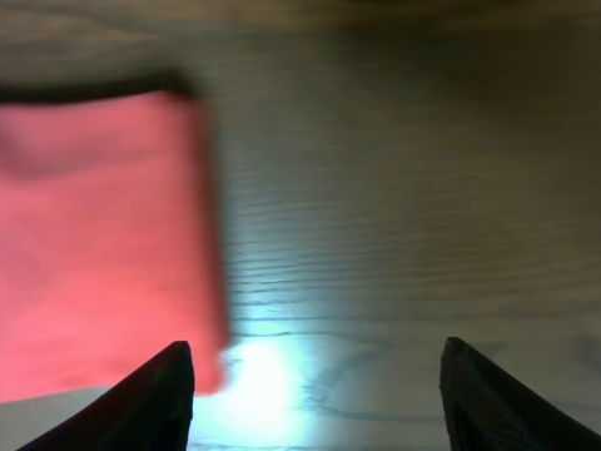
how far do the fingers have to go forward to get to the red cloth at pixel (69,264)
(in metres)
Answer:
0.123
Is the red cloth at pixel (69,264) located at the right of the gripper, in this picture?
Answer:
No.
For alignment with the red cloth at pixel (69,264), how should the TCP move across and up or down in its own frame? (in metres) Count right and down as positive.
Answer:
-0.138, 0.044
